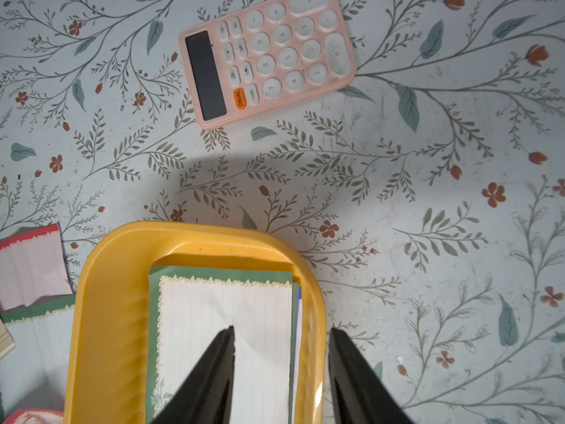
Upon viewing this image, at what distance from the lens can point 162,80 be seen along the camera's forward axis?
22.8 centimetres

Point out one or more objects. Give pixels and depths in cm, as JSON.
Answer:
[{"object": "yellow storage box", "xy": [109, 301], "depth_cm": 17.9}, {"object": "pink calculator", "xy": [267, 59], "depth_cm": 19.8}]

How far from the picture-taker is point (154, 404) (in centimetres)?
20.6

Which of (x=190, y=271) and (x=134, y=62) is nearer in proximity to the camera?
(x=190, y=271)

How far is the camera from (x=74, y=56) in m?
0.243

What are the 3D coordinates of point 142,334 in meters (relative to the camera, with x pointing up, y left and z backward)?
(-0.098, 0.121, -0.209)

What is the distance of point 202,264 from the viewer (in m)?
0.209

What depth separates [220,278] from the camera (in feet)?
0.654

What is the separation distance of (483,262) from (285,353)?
16.8 cm

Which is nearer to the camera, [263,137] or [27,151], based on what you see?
[263,137]

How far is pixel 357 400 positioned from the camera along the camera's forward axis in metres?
0.070

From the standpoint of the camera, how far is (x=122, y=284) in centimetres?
18.9

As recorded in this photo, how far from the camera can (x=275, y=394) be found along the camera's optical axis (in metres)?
0.192

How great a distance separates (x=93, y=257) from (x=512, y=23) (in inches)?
13.84

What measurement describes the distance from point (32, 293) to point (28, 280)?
0.042 feet

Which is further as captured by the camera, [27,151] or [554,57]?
[27,151]

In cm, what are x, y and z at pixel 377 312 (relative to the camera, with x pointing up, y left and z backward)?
(-7.6, -7.7, -19.4)

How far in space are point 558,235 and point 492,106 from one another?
0.103 m
